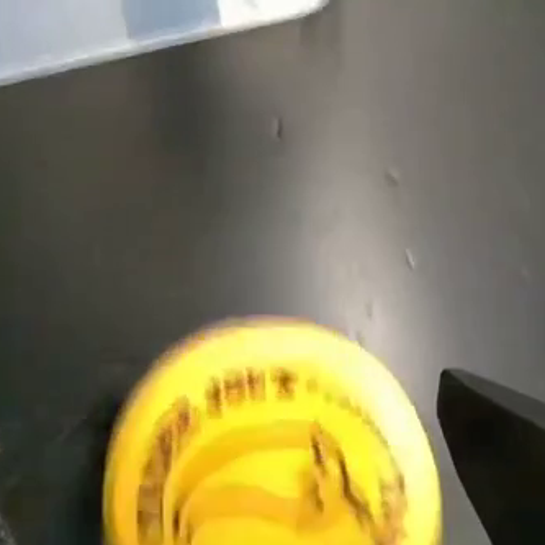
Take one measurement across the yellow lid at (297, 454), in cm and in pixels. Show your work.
True span ~ 4.8 cm
Edge pixels: (107, 454), (431, 454)
Span in pixels = 431 - 107 = 324 px
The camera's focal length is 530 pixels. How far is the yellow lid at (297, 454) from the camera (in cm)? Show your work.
Depth = focal length * true span / span in pixels = 530 * 4.8 / 324 = 7.9 cm
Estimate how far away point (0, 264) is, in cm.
19.4
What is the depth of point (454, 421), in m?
0.099
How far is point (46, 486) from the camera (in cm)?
6.9
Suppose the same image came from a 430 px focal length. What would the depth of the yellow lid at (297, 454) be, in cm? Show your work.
Depth = focal length * true span / span in pixels = 430 * 4.8 / 324 = 6.4 cm
